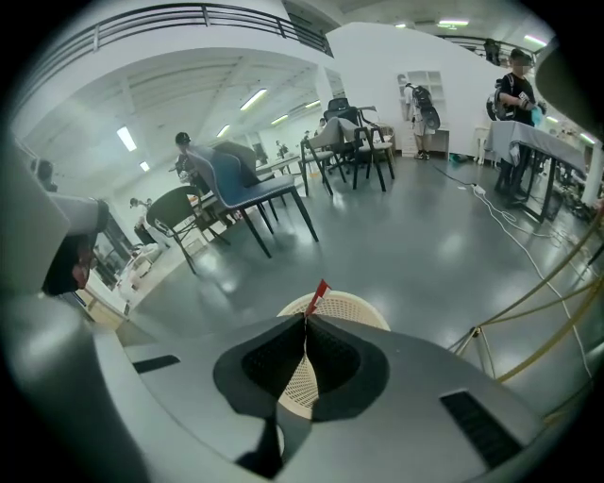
Tell me which of the spot at pixel x=391, y=301 and the spot at pixel x=292, y=155 sits nearer to the lens. the spot at pixel x=391, y=301
At what distance from the camera does the spot at pixel x=262, y=270 appear? In mm, please. about 922 millimetres
which of the spot at pixel x=383, y=172 and the spot at pixel x=327, y=248 does the camera see from farther away the spot at pixel x=383, y=172
What distance is the spot at pixel x=236, y=290 from the camera at? In mm, please. about 846 millimetres
Quick one: depth of the spot at pixel x=433, y=261? In mm, please. about 591 millimetres
How far does the spot at pixel x=433, y=261 sit from the spot at pixel x=391, y=301? In mm, please. about 347 millimetres
how far away is the spot at pixel x=383, y=172 from the spot at pixel x=236, y=290
In mm, please. about 2354 millimetres
